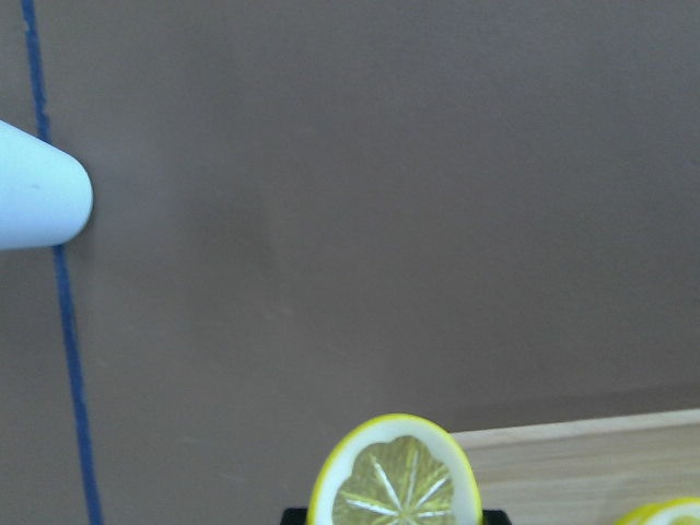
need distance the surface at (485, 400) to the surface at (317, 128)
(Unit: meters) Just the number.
0.168
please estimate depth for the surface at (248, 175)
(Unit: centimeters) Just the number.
28.7
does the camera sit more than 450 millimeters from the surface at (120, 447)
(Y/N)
N.
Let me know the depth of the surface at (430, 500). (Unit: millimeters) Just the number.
129
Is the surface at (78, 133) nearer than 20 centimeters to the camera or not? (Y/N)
N.
